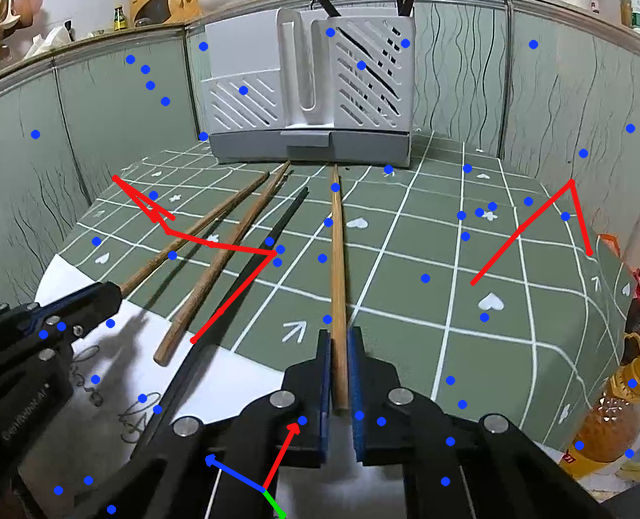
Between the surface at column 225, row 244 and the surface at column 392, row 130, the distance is 0.20 m.
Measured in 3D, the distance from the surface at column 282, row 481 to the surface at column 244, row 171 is 0.30 m.
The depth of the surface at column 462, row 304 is 0.15 m.
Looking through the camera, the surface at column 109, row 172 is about 0.67 m away.
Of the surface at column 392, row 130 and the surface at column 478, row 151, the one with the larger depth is the surface at column 478, row 151.
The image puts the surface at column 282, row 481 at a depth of 0.09 m.
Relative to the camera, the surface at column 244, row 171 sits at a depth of 0.33 m.
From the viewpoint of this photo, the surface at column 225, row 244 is 0.21 m away.
